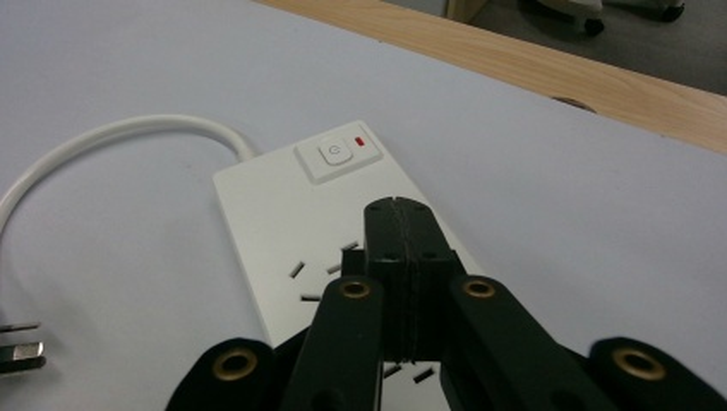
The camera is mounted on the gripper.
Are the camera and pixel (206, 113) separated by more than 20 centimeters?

yes

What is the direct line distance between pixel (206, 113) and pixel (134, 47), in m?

0.120 meters

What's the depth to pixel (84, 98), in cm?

26.5 centimeters

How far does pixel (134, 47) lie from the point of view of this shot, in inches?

12.0 inches

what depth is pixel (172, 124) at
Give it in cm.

23.6 centimeters

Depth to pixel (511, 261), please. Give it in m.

0.178 meters

